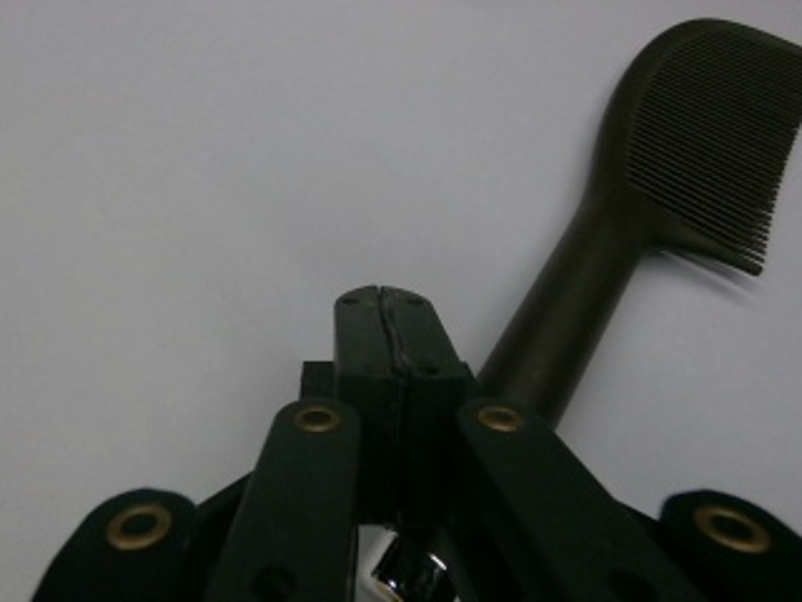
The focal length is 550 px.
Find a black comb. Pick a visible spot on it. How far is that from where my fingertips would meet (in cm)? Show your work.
Where the fingertips would meet: at (375, 332), depth ≈ 11.2 cm
Black comb: at (718, 84), depth ≈ 16.7 cm
Ahead = object depth - fingertip depth = 16.7 - 11.2 = 5.5 cm
Right of the fingertips ≈ 11.1 cm
Down from the fingertips ≈ -7.3 cm
Total distance = √(ahead² + right² + down²) = √(5.5² + 11.1² + (-7.3)²) = 14.4 cm
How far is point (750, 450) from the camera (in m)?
0.12
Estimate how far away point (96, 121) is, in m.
0.17
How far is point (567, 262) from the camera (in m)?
0.13
